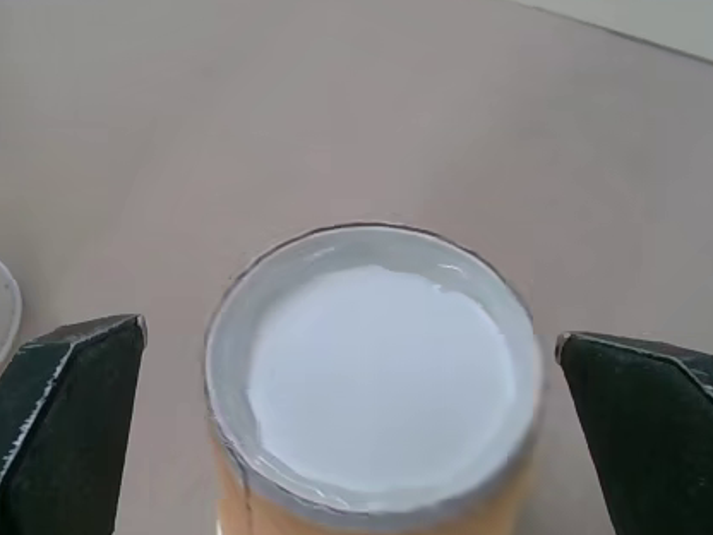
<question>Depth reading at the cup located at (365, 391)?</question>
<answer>~10.3 cm</answer>
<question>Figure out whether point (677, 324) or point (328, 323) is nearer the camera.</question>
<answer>point (328, 323)</answer>
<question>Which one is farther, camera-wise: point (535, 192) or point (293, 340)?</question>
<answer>point (535, 192)</answer>
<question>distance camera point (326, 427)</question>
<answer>~9.9 cm</answer>
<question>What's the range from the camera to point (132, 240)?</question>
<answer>~23.2 cm</answer>
